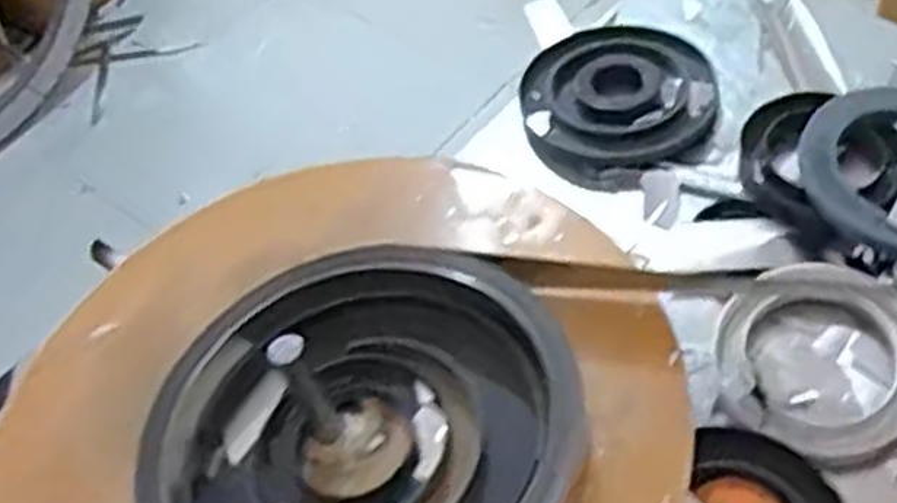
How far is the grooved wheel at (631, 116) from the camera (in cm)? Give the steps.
Edges: (519, 105), (720, 105)
Real size ≈ 15.9 cm
Size in the image = 720 − 519 = 201 px
Focal length ≈ 1030 px
Depth = focal length × real size ÷ size in the image = 1030 × 15.9 ÷ 201 = 81.5 cm
